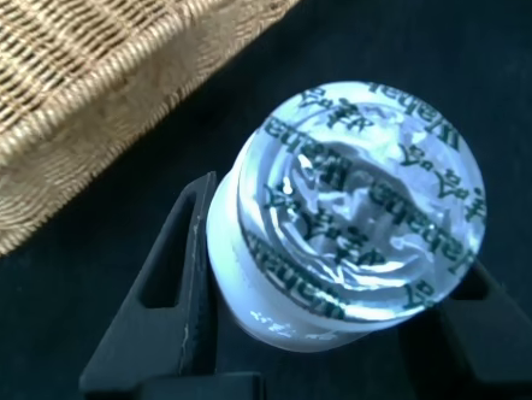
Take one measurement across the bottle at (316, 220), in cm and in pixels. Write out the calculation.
Physical size ≈ 5.6 cm
Endpoints: (211, 263), (473, 158)
Apparent size = √((473 - 211)² + (263 - 158)²) = 282 px
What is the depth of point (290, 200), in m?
0.07
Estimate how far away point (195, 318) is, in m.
0.07
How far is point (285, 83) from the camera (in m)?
0.23
